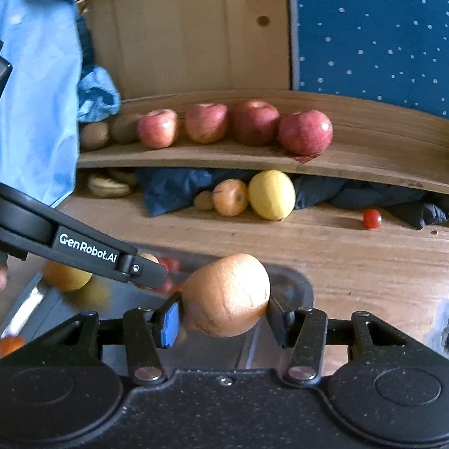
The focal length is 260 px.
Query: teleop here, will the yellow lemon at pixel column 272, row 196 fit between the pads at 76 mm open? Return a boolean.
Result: true
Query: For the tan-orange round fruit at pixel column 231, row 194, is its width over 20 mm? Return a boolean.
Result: true
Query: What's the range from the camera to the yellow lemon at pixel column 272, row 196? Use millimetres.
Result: It's roughly 297 mm from the lens.
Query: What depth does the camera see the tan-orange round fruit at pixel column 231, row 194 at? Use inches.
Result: Approximately 12.4 in.
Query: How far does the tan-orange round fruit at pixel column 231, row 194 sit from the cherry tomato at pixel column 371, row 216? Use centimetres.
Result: They're about 18.0 cm apart.
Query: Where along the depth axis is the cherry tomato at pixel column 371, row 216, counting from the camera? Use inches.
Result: Roughly 11.5 in.
